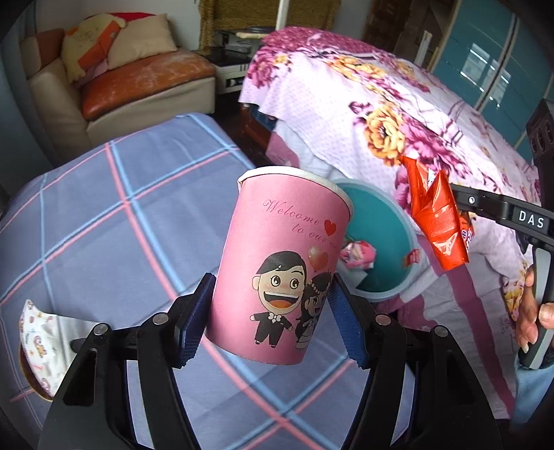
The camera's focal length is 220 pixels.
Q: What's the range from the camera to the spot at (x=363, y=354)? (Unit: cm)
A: About 6.3 cm.
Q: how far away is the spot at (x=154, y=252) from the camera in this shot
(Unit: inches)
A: About 8.2 in.
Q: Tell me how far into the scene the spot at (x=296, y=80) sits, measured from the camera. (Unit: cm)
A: That's 45.0 cm.
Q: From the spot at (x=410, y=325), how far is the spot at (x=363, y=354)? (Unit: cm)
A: Roughly 59.8 cm in a straight line.
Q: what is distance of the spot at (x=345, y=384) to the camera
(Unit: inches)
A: I'd estimate 6.6 in.
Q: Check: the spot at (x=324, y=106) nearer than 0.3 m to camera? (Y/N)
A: N
